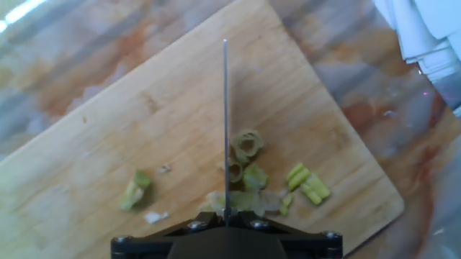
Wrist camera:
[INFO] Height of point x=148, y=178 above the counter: 1.9 cm
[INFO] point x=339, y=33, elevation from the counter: 0.0 cm
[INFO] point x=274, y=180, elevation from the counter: 1.7 cm
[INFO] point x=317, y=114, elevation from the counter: 1.6 cm
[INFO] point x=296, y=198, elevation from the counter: 1.7 cm
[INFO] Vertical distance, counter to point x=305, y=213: 1.6 cm
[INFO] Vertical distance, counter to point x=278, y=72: 1.7 cm
